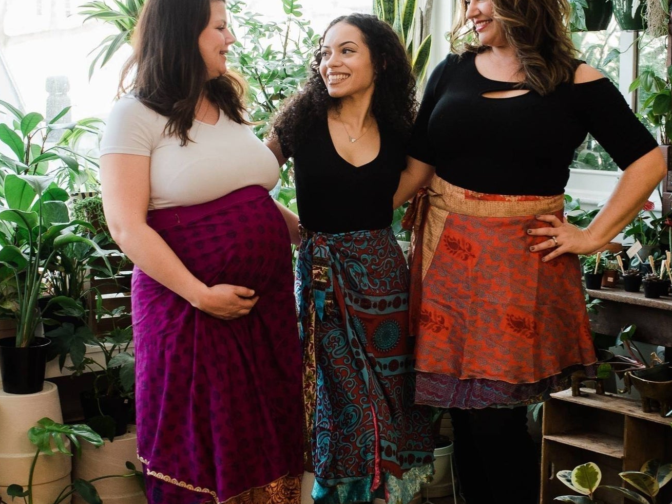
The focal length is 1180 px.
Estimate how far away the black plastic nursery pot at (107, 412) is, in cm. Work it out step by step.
Endpoints: (83, 415), (134, 415)
True size ~ 15.4 cm
Size in the image = 134 - 83 = 51 px
Depth = focal length * true size / size in the image = 1180 * 15.4 / 51 = 356.3 cm
